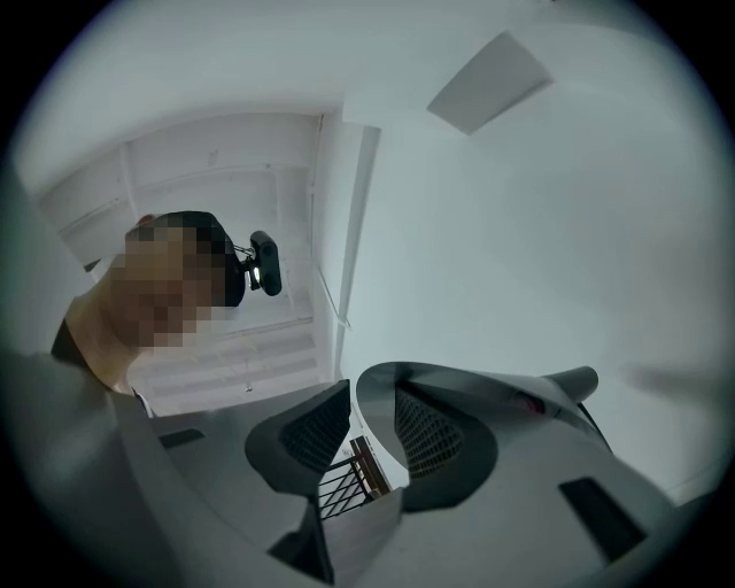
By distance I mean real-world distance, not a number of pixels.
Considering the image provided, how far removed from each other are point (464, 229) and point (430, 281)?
17.4 cm

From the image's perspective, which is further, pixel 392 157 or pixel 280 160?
pixel 280 160

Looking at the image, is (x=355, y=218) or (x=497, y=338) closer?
(x=497, y=338)

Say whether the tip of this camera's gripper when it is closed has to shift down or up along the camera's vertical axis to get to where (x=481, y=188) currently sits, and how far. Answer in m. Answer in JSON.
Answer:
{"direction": "up", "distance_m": 0.270}

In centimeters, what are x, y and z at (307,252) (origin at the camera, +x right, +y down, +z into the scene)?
(-72.3, -45.6, 177.3)

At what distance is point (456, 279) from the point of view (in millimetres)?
396

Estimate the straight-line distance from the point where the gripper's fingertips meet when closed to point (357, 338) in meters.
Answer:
1.03

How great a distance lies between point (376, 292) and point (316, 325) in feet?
6.57

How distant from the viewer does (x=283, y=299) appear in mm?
2328

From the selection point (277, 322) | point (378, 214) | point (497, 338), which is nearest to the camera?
point (497, 338)

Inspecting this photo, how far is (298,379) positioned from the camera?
376.8 cm

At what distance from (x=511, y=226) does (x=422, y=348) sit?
1.425 ft

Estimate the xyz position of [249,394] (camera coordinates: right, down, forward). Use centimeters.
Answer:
(-270.7, 218.4, 298.4)

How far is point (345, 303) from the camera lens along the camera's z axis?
1.16 meters

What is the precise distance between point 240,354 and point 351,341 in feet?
9.08

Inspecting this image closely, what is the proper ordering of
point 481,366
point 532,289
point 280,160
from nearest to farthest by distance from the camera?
point 532,289 < point 481,366 < point 280,160

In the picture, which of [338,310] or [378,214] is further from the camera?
[338,310]

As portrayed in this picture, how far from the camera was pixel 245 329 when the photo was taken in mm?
2324

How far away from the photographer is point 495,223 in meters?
0.28

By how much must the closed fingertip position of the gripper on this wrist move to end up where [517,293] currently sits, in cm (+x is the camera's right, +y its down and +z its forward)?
(27.6, -5.5, 16.5)

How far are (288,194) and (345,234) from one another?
943 millimetres

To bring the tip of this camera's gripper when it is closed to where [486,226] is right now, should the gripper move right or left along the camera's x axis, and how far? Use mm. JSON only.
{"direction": "right", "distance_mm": 235}

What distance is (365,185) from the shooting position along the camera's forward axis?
0.68 m

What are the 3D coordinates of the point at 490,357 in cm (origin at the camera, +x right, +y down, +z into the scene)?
(26.2, 14.3, 33.4)

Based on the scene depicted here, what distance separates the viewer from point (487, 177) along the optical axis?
0.27 meters

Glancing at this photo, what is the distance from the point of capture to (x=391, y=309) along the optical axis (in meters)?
0.69

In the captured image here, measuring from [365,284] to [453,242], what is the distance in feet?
1.76
